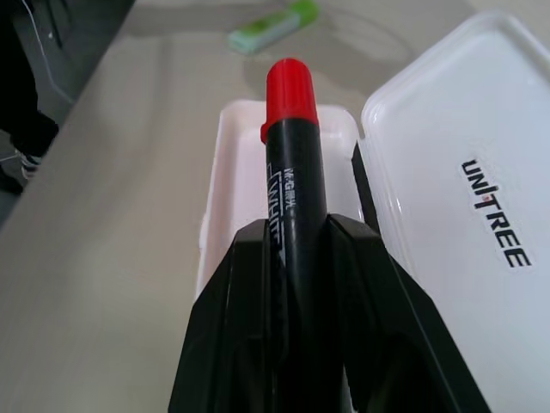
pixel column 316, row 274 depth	8.2 cm.
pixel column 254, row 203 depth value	19.6 cm.
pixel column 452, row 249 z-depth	14.8 cm.
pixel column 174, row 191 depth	20.4 cm.
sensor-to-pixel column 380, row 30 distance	36.0 cm.
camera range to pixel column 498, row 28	17.0 cm.
